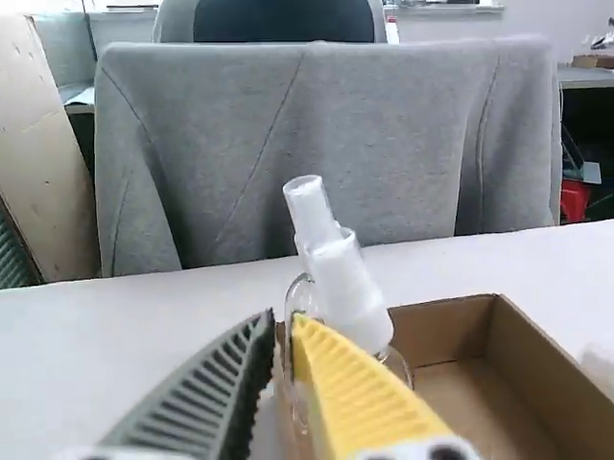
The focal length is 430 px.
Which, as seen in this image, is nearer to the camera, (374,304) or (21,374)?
(374,304)

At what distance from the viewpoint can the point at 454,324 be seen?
0.927 feet

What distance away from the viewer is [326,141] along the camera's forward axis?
409 mm

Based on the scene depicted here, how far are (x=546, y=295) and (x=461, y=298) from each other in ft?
0.446

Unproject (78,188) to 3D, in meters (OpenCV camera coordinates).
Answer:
(-0.651, -0.122, 1.236)

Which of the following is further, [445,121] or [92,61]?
[92,61]

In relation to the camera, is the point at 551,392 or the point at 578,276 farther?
the point at 578,276

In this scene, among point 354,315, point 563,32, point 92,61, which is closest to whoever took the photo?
point 354,315

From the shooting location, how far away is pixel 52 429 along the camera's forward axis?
25.8 centimetres

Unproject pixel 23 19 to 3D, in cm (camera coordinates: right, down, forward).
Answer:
(-67.0, -50.0, 101.7)

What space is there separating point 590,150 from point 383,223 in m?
1.785

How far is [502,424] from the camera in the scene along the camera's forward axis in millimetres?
249

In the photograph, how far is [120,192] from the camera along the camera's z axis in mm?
418

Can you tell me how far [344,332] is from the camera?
157mm

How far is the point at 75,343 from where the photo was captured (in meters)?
0.328

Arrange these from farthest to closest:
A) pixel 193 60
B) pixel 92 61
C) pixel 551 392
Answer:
pixel 92 61
pixel 193 60
pixel 551 392

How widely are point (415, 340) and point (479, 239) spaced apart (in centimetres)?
21.6

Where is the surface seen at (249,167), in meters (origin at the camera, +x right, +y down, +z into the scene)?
(-0.057, -0.063, 0.427)

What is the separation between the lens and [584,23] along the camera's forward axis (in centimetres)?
222.4

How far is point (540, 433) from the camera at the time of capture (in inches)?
9.52

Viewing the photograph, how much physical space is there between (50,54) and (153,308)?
129.8 centimetres

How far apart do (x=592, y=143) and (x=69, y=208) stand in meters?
2.048

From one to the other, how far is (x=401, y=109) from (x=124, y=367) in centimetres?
32.1
